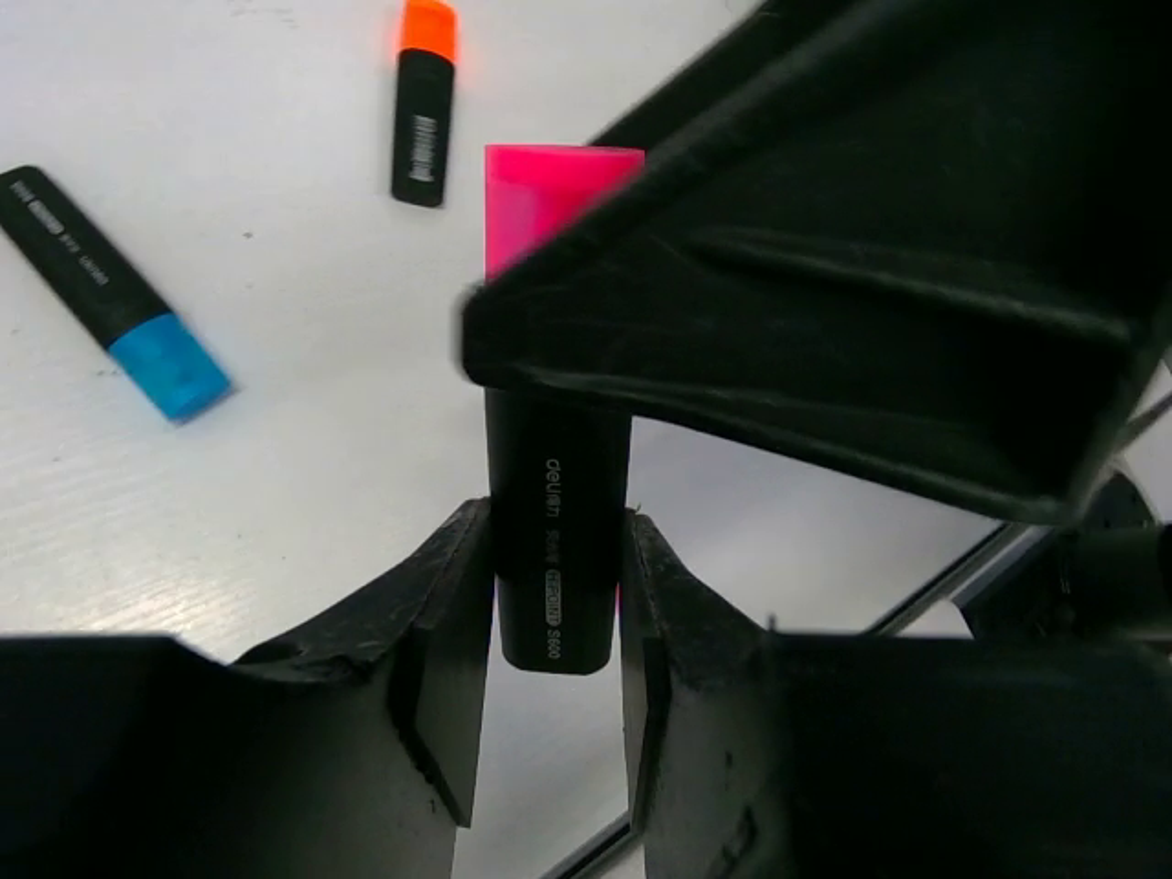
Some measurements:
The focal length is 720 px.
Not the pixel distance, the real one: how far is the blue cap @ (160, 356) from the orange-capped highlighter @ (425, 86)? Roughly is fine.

Approx. 17 cm.

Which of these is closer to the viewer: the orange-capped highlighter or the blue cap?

The blue cap.

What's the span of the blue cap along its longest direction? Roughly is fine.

Approx. 4 cm.

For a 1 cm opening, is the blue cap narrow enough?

No.

